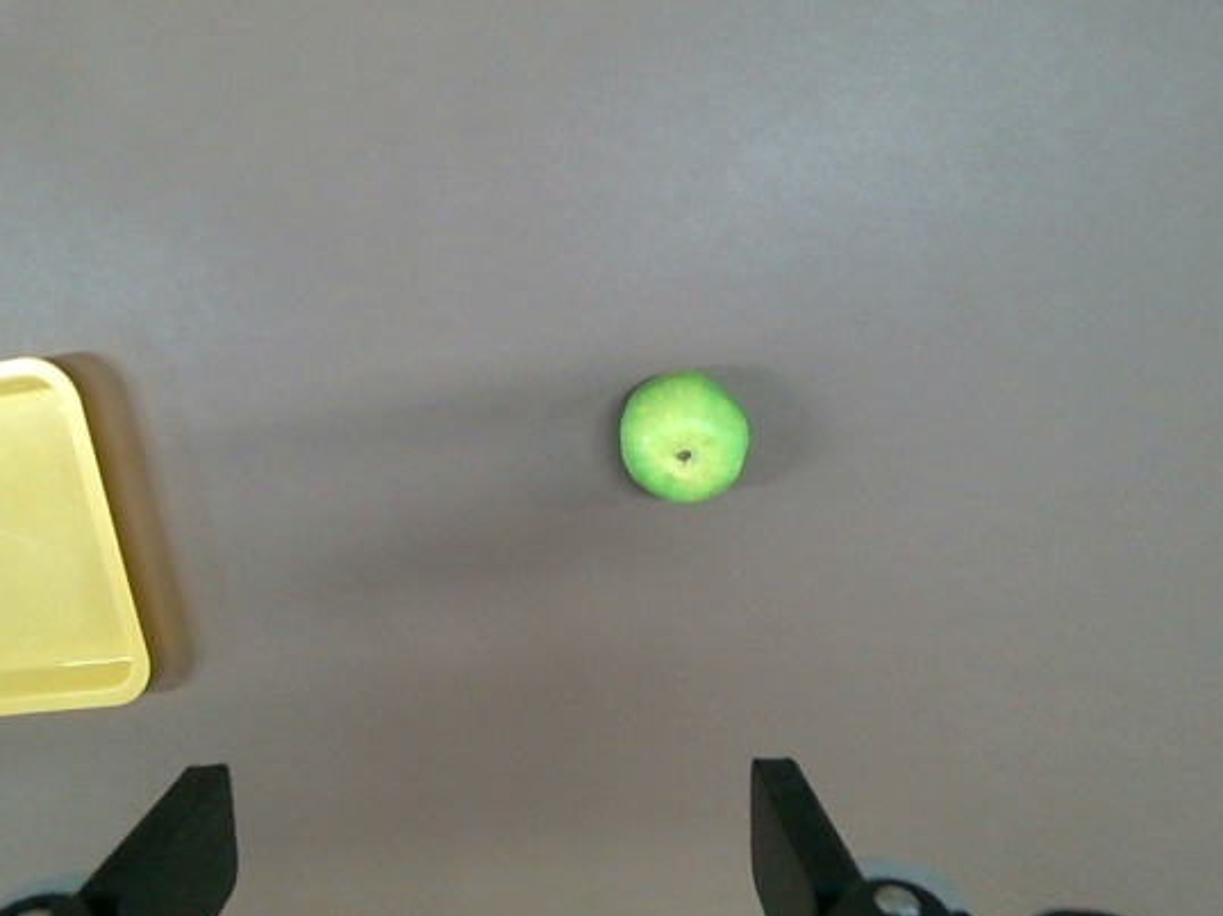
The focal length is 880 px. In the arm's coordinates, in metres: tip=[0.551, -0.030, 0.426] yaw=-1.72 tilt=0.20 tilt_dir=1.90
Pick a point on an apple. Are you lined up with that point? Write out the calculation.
Apple: at (685, 430)
Where the gripper would land: (635, 432)
Gap right in the picture: about 0.029 m
Gap up in the picture: about 0.002 m
Picture right, in the arm's axes = (cos(yaw), sin(yaw)) = (cos(-1.72), sin(-1.72)) = (-0.149, -0.989)
Picture up, in the arm's axes = (-sin(yaw), cos(yaw)) = (0.989, -0.149)
Move = gap right * picture right + gap up * picture up = 0.029 * (-0.149, -0.989) + 0.002 * (0.989, -0.149) = (-0.002, -0.029) m
Target = tip + move = (0.551, -0.030) + (-0.002, -0.029) = (0.549, -0.059) m
Length of the move = sqrt((-0.002)^2 + (-0.029)^2) = 0.029 m
Lined up (within 0.02 m)? 0.029 >= 0.02, so no
